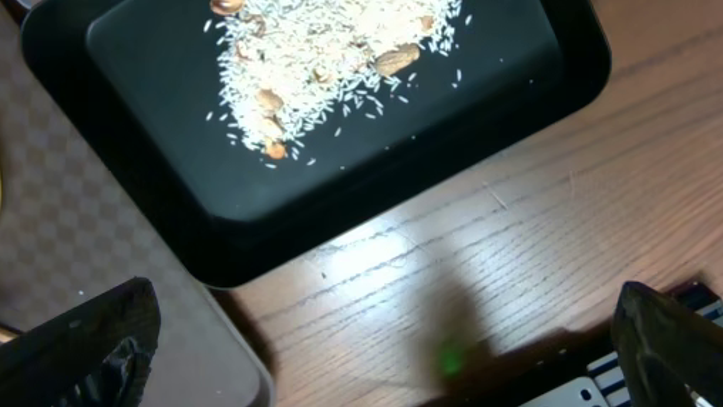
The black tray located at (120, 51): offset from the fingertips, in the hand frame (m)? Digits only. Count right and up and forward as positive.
[-0.158, 0.011, 0.203]
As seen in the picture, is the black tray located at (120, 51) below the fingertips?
no
